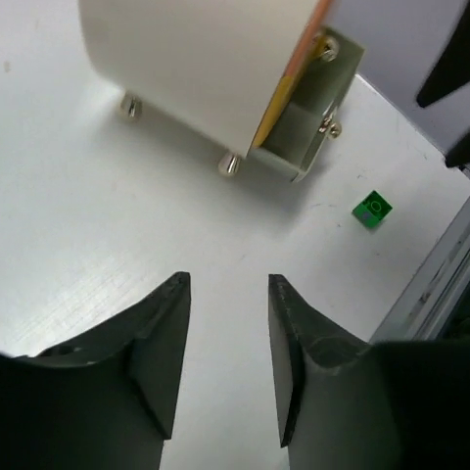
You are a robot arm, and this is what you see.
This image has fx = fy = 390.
the green brick at 370,212 depth along approach from the gripper tips - 22.5 cm
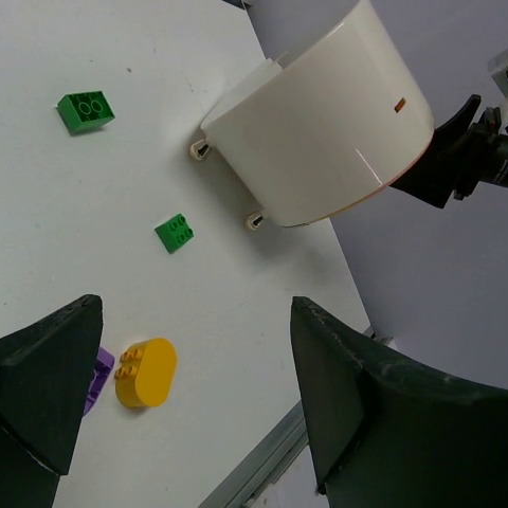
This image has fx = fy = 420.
the green brick at 86,111 depth along approach from the gripper tips - 30.0 cm
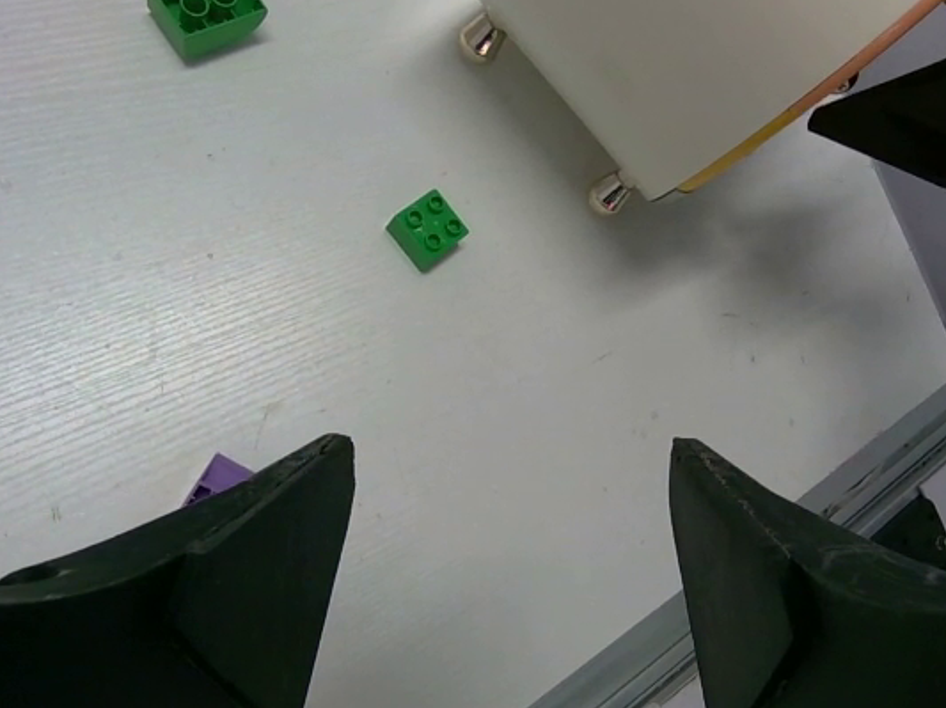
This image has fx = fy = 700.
the green brick at 204,7 depth along approach from the gripper tips - 28.6 cm
